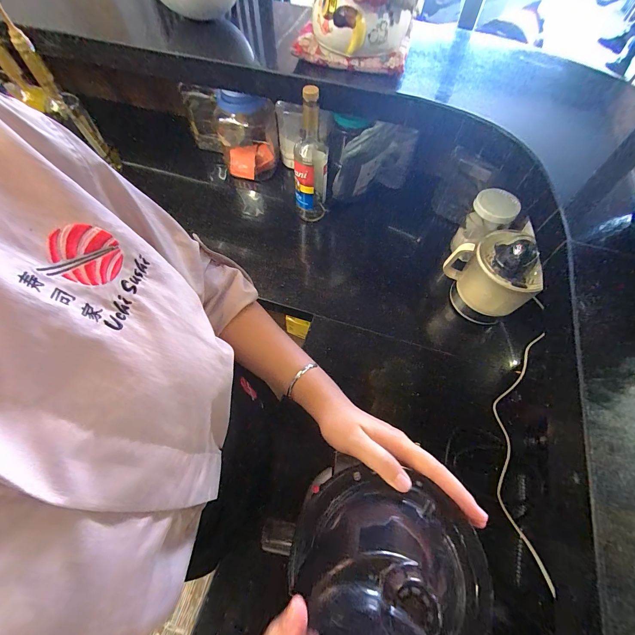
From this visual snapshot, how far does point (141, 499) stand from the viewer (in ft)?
0.59

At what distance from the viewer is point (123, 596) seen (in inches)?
6.52

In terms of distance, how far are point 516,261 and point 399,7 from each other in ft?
1.63

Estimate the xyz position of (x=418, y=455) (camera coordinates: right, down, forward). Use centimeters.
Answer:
(9.3, 12.7, 27.6)

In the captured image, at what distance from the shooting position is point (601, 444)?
10.33 inches

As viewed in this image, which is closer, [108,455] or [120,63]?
[108,455]

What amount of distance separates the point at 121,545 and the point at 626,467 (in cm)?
38.2

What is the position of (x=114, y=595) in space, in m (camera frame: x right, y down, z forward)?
(-0.109, 0.149, 0.161)

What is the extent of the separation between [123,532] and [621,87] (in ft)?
3.63

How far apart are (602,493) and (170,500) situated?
0.34 metres

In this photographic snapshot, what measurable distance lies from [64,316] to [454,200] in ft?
2.91

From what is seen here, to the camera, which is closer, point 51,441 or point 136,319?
point 51,441

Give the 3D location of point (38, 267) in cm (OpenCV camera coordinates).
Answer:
(-15.2, -2.7, 16.3)

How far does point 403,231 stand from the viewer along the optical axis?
0.96m

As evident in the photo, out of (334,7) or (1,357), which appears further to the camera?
(334,7)

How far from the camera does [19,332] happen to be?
5.78 inches

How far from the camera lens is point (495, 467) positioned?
1.723 ft

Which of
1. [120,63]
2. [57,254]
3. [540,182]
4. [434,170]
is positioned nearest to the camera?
[57,254]

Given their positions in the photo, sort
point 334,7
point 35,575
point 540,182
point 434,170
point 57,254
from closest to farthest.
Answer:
point 35,575, point 57,254, point 334,7, point 540,182, point 434,170

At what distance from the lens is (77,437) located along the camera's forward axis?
160 millimetres

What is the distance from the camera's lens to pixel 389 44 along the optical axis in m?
0.56

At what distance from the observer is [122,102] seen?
0.92 m
